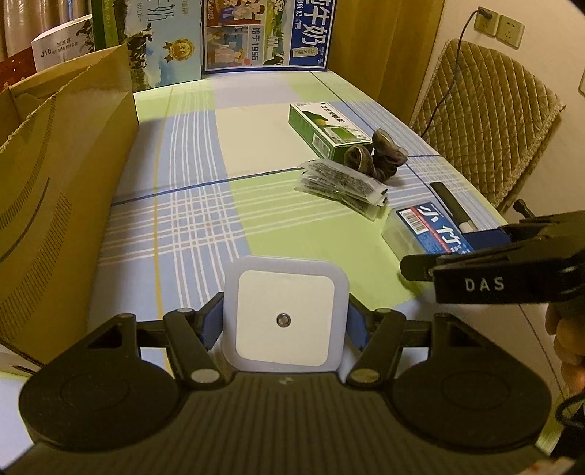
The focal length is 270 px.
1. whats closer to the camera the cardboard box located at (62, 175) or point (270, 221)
The cardboard box located at (62, 175)
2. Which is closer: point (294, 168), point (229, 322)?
Point (229, 322)
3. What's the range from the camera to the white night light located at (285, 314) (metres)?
0.129 m
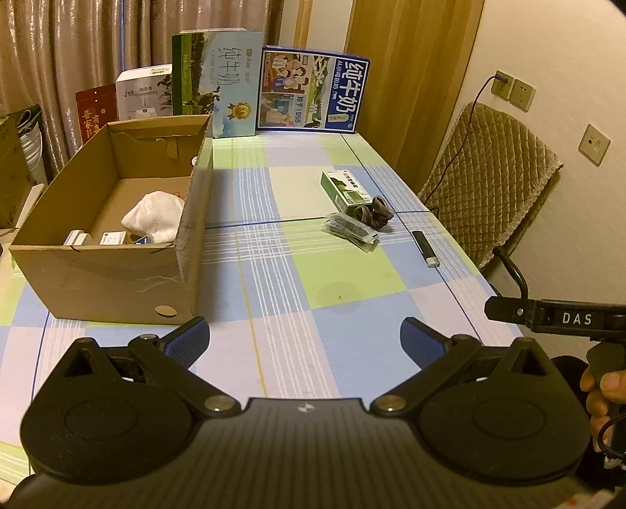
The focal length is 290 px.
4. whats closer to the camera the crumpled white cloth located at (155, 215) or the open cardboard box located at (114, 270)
The open cardboard box
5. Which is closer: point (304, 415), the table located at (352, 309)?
Point (304, 415)
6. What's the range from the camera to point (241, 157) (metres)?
0.615 m
